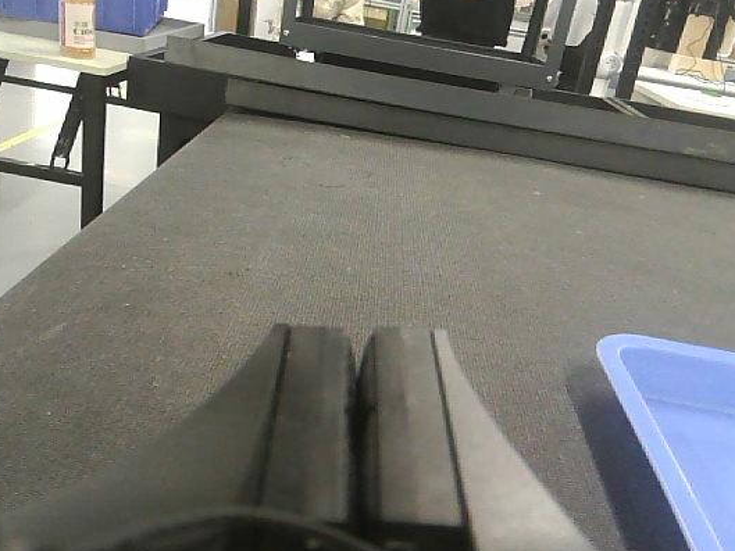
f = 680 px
Prompt: What distance is the spot at x=632, y=296 from the camera at? (in centimetres) Leave out the unit.
Response: 58.2

Prompt: What distance is the spot at x=40, y=455 from the camera at? (in centimetres) Leave out the unit.
Response: 29.8

Prompt: What distance is the spot at x=159, y=204 from the camera at? (in centimetres) Leave out the unit.
Response: 60.1

Prompt: What distance is the spot at x=685, y=392 from the camera at? (in centimetres) Leave out the unit.
Response: 42.6

Prompt: What distance is the spot at x=385, y=304 from the camera at? (in centimetres) Leave out the unit.
Response: 49.2

Prompt: What distance is the spot at x=593, y=364 from the camera at? (in centimetres) Leave out the unit.
Response: 46.0

Prompt: Find the depth of the spot at x=342, y=303. (in centimetres) Leave out the unit.
Response: 48.2

